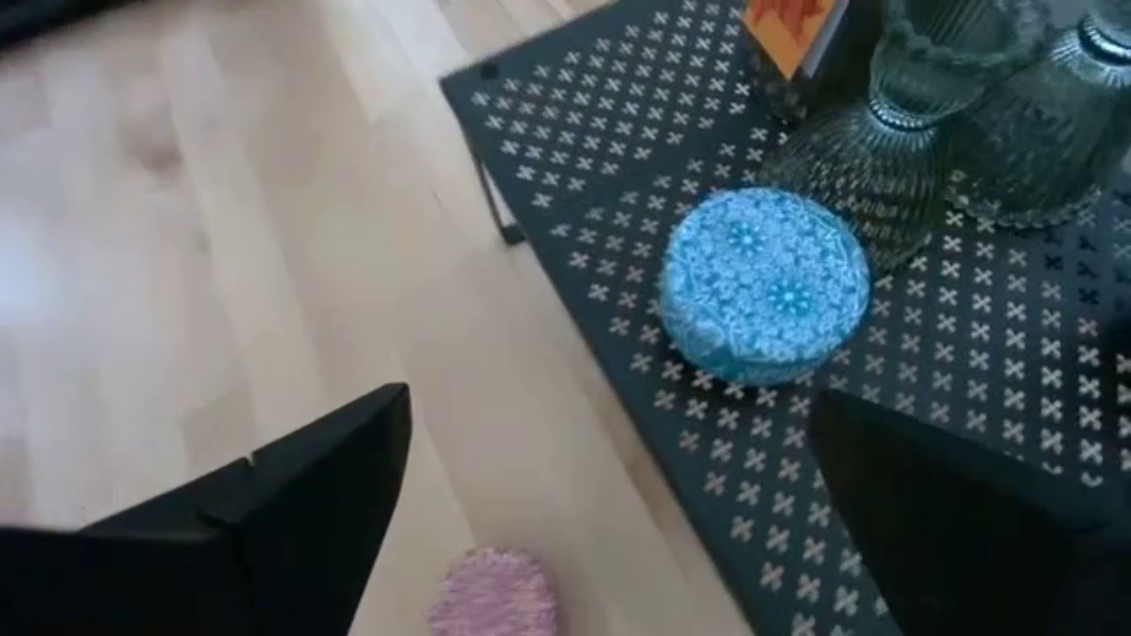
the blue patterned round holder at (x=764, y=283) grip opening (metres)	0.063
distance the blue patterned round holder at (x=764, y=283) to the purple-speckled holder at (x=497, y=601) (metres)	0.197
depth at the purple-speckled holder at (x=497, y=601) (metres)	0.272
